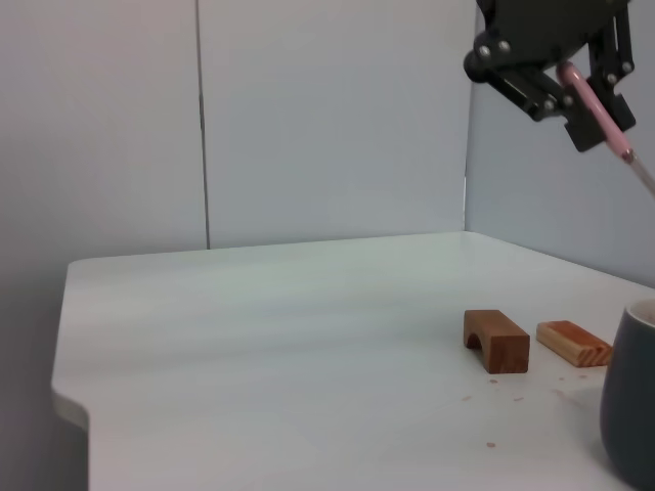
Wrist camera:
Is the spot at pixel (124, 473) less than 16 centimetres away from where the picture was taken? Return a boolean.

false

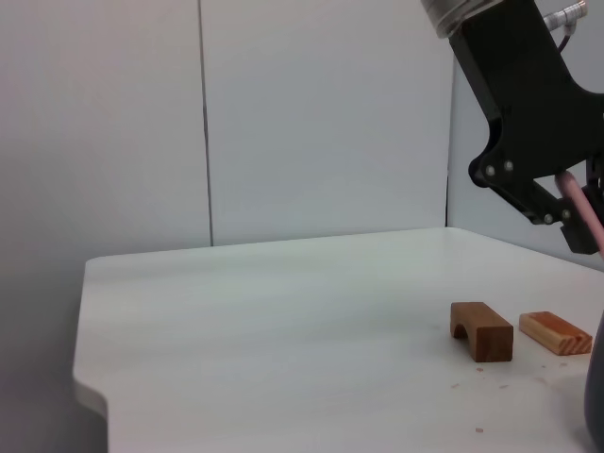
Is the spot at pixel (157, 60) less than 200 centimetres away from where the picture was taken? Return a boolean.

true

